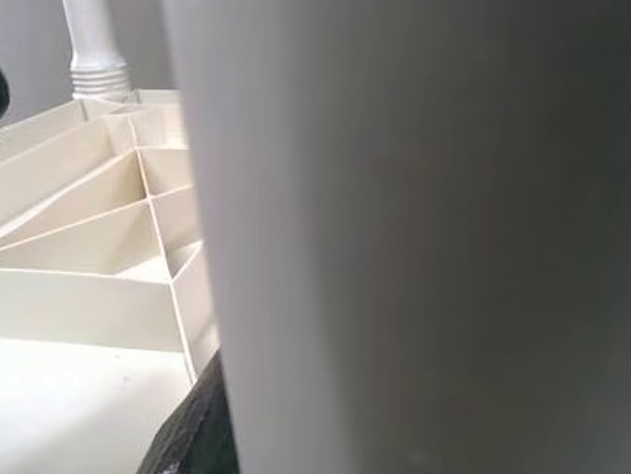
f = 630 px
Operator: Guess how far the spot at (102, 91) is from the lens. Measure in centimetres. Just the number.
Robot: 56.0
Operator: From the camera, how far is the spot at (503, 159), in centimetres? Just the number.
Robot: 4.4
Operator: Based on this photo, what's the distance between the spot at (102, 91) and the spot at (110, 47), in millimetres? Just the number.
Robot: 41
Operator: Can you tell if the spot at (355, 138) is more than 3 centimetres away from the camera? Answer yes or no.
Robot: Yes
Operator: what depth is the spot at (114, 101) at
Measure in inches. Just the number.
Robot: 22.1
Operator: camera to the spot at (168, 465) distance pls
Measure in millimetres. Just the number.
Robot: 64
